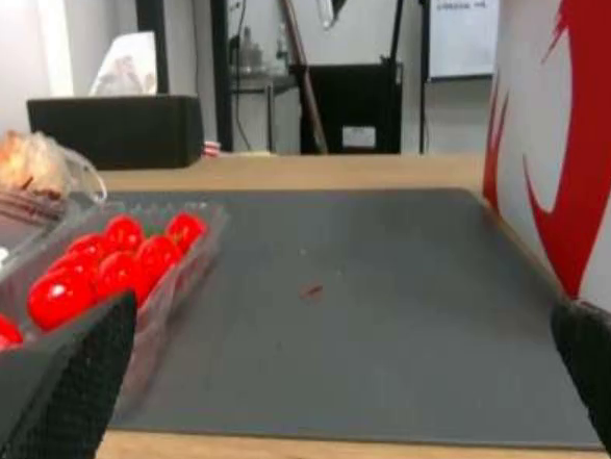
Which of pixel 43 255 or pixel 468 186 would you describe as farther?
pixel 468 186

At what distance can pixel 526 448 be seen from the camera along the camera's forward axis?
0.176 meters

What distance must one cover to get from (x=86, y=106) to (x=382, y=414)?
64.8 cm

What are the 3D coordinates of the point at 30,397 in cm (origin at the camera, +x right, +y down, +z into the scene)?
(-4.5, 2.1, 8.1)

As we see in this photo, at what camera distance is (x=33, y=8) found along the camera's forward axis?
30.25 inches

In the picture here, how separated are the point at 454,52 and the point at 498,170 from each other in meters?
2.179

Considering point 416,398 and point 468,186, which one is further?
point 468,186

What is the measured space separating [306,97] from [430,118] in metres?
0.666

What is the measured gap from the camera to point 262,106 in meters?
1.849

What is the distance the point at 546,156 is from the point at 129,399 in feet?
0.843

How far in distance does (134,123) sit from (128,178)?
71 mm

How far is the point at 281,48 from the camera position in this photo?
105.26 inches

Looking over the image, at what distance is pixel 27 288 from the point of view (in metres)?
0.283

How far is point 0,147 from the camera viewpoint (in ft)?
1.667

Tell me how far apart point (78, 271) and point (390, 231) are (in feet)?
0.800

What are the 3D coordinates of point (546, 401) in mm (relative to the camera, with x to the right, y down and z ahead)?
(98, 52, 201)

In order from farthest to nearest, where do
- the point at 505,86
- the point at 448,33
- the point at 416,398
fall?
the point at 448,33 > the point at 505,86 > the point at 416,398

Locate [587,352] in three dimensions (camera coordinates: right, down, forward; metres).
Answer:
(0.060, 0.020, 0.107)

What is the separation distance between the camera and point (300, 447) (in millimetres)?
183

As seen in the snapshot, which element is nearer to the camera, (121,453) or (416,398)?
(121,453)

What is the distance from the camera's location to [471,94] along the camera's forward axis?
8.763ft

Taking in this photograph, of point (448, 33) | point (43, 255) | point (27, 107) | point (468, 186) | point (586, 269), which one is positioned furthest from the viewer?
point (448, 33)

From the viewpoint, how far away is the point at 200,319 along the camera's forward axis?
282mm
